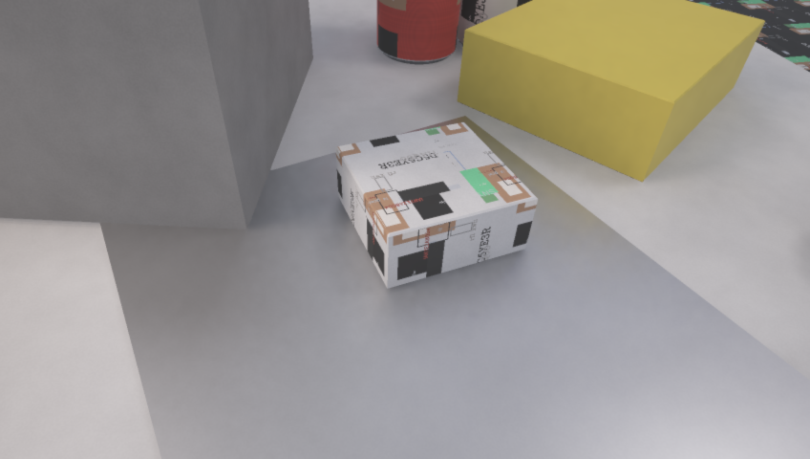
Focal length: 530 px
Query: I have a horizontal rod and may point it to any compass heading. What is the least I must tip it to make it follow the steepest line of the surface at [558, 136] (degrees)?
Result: 90
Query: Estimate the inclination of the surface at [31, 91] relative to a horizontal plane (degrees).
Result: 90
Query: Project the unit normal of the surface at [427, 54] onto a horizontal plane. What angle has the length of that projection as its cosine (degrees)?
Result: 0
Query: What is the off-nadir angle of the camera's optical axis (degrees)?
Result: 49
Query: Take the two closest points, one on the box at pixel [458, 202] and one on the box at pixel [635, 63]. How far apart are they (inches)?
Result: 3
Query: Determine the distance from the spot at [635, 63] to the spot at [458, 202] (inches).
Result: 6
